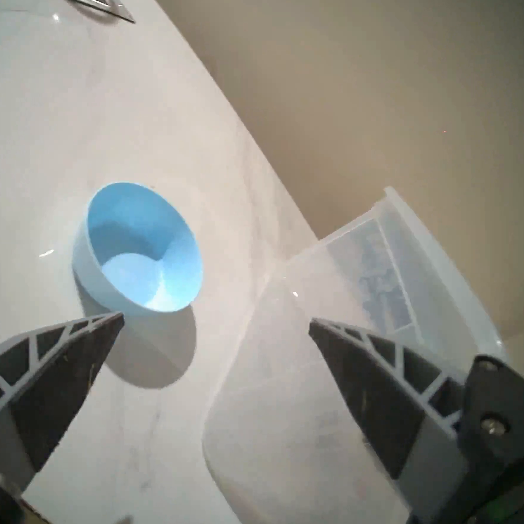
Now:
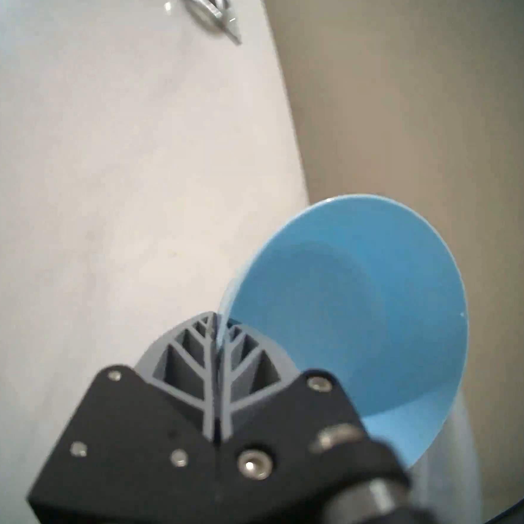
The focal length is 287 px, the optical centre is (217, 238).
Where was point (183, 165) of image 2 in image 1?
[129, 123]
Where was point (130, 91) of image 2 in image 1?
[69, 83]
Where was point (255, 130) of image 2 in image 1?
[175, 84]
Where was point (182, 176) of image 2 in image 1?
[132, 131]
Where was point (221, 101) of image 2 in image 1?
[138, 70]
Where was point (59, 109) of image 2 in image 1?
[31, 108]
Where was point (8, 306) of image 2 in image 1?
[56, 231]
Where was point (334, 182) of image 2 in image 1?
[265, 108]
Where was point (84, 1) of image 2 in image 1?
[10, 34]
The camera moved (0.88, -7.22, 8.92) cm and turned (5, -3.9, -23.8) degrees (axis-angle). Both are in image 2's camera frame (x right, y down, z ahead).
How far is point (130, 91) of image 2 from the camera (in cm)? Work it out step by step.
Same point in image 1: (69, 83)
Lens distortion: too large to triangulate
Depth: about 25.3 cm
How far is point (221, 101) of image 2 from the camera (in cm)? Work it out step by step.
Same point in image 1: (138, 70)
Lens distortion: too large to triangulate
Depth: about 41.1 cm
